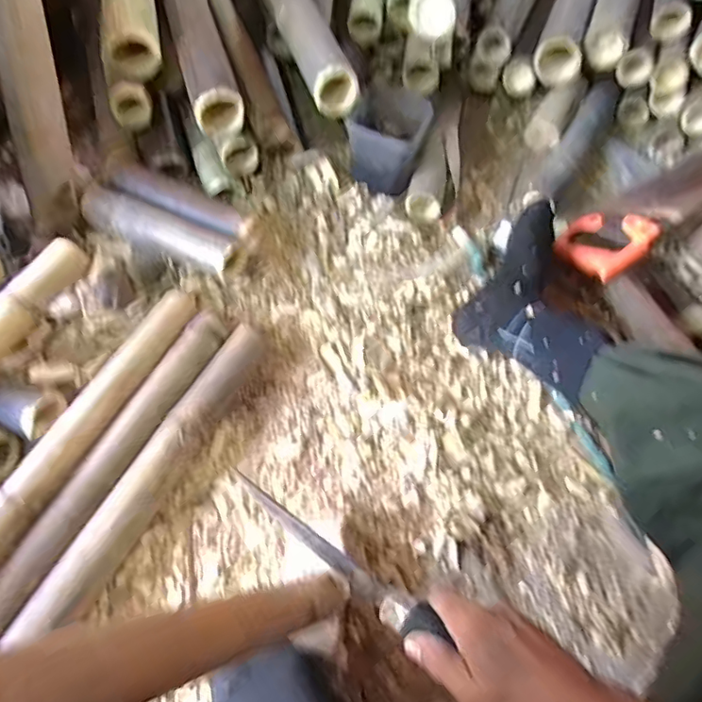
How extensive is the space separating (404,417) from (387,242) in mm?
277

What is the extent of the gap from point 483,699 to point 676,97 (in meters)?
0.930

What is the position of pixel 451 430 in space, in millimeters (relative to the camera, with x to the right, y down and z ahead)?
(124, 98, 690)

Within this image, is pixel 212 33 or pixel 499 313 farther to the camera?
pixel 212 33

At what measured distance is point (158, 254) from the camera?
0.816 m

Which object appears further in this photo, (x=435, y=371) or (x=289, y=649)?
(x=435, y=371)

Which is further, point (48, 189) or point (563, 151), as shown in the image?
point (563, 151)

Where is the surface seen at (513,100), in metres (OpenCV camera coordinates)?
(0.290, -0.446, 0.998)

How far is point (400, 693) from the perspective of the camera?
0.567 metres

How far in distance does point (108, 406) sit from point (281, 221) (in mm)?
376

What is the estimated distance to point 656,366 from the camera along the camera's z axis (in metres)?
0.560

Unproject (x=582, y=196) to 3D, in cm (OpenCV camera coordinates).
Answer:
(37.4, -24.9, 90.5)

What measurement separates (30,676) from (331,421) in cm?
50.6

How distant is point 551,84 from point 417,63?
0.719ft

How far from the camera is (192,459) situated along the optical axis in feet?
2.227

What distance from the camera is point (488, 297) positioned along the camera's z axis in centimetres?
73.0

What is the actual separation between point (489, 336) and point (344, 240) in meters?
0.271

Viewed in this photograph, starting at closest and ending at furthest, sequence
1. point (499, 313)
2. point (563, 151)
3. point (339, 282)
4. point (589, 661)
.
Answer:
point (589, 661)
point (499, 313)
point (339, 282)
point (563, 151)

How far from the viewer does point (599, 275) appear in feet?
2.552

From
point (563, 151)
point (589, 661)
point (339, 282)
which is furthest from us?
point (563, 151)

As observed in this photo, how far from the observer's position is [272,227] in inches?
33.77

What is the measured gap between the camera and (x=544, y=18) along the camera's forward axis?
925 mm

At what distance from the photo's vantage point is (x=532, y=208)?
0.787m
